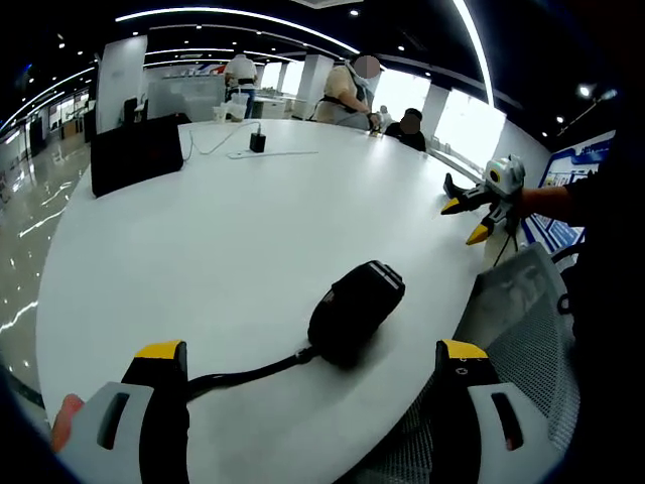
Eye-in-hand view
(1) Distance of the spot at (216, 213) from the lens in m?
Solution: roughly 0.314 meters
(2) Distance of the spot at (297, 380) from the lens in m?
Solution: roughly 0.164 meters
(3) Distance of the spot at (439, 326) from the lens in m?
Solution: roughly 0.246 meters
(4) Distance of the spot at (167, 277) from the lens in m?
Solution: roughly 0.205 meters
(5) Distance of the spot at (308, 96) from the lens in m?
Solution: roughly 5.171 meters
